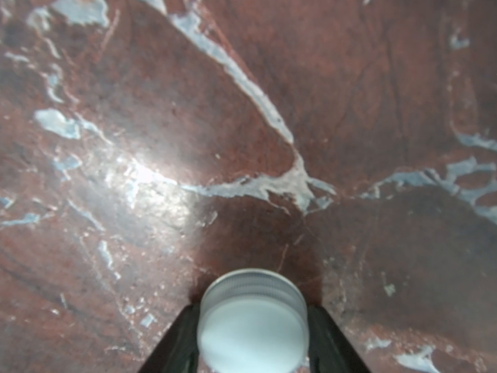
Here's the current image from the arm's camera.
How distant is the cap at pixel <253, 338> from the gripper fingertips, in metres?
around 0.012 m
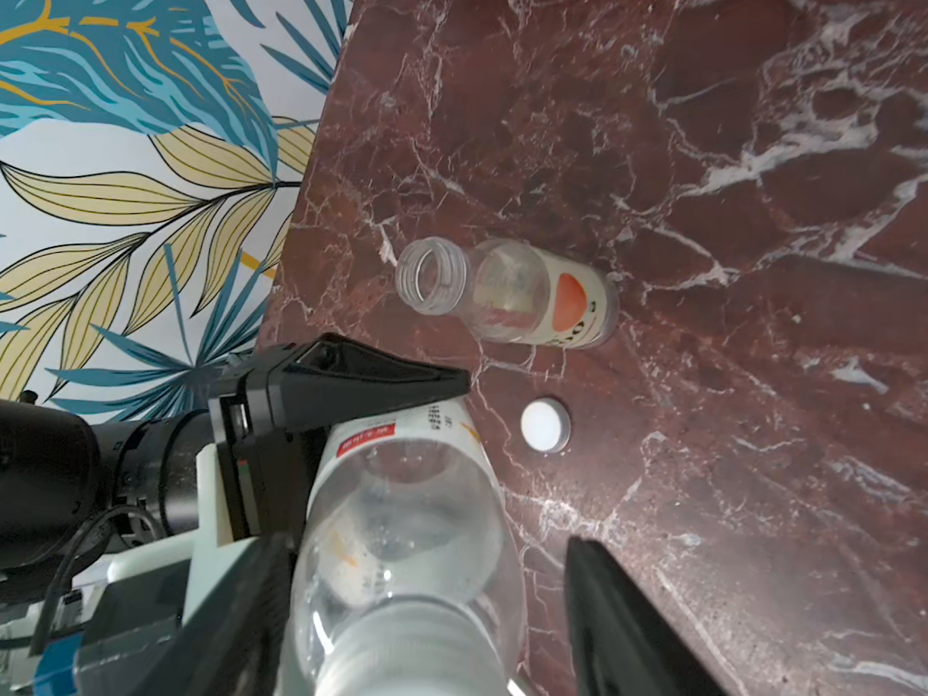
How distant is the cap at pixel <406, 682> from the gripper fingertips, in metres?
around 0.018 m
